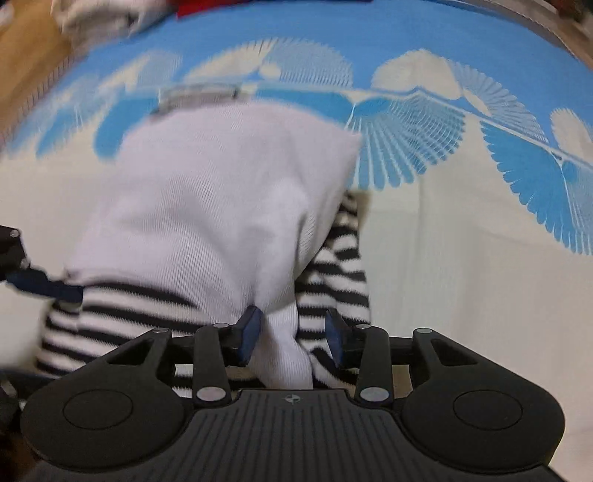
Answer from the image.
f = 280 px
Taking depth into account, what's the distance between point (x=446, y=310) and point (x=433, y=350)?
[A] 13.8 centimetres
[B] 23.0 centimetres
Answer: [A] 13.8 centimetres
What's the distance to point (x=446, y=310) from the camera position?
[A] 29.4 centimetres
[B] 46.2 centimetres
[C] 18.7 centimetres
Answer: [C] 18.7 centimetres
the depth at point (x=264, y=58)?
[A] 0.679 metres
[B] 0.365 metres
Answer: [B] 0.365 metres
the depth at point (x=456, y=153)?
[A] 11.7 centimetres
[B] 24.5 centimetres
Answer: [B] 24.5 centimetres
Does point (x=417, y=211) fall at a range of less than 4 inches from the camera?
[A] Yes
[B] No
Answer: [B] No
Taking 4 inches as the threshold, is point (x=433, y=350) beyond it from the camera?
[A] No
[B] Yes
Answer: [A] No
